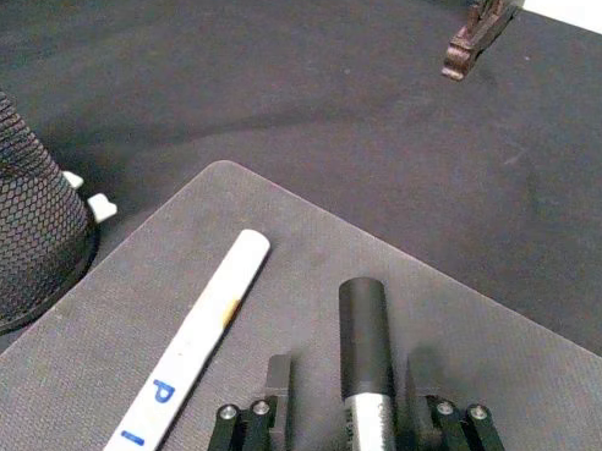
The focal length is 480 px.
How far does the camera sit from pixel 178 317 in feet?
0.67

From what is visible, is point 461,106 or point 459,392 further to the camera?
point 461,106

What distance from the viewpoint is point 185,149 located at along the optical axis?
260 millimetres

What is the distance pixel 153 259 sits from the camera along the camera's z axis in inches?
8.66

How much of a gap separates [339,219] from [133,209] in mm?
100

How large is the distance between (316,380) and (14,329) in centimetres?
12.6

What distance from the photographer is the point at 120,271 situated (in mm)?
218

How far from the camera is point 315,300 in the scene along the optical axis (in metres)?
0.20

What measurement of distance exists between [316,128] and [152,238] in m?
0.10

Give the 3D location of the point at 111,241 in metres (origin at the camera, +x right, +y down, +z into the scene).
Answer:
(-0.087, 0.007, 0.228)

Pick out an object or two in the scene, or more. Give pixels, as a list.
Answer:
- water-based marker [366,319]

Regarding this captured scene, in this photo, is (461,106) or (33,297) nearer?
(33,297)

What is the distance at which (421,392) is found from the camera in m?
0.14

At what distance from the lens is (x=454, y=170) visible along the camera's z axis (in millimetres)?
242

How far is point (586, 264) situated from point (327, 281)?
0.379ft

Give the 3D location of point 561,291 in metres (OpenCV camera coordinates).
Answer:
(0.111, 0.028, 0.200)

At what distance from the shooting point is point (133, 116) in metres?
0.28

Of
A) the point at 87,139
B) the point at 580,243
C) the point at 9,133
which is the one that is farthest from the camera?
the point at 87,139
